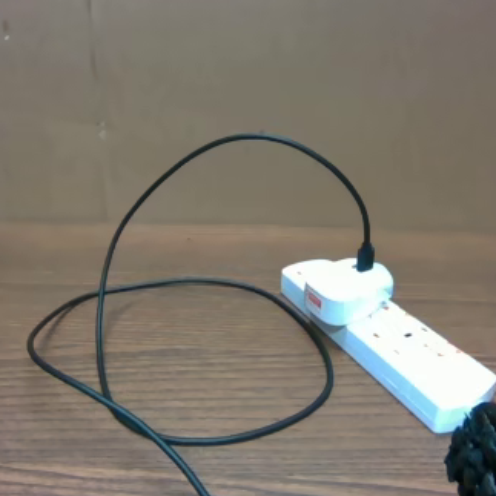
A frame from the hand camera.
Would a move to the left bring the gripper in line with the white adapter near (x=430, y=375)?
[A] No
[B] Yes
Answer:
A
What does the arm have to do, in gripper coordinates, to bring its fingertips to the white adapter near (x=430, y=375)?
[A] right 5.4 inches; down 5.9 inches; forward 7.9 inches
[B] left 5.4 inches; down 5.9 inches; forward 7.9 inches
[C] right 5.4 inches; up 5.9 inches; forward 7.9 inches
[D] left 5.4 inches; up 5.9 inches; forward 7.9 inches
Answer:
A
